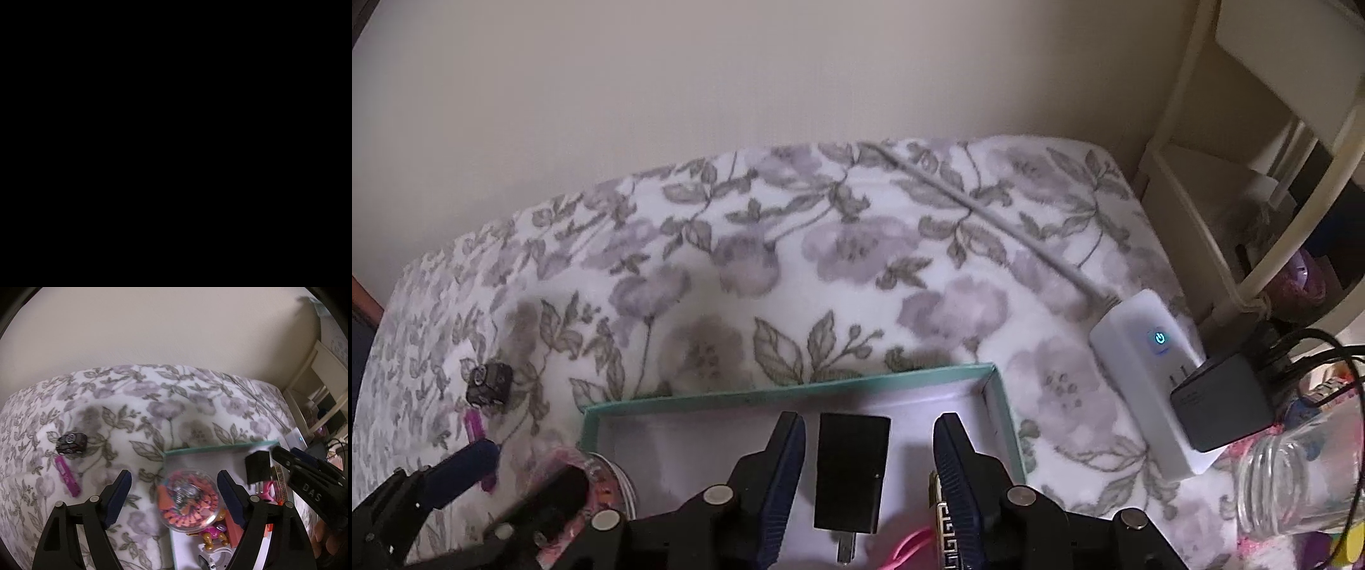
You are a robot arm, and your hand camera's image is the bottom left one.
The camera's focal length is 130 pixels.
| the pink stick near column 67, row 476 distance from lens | 0.16 metres |
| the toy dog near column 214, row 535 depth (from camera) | 0.13 metres |
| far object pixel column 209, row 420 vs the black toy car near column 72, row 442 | pixel column 209, row 420 |
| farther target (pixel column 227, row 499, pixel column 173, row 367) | pixel column 173, row 367 |
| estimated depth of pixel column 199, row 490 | 0.13 metres |
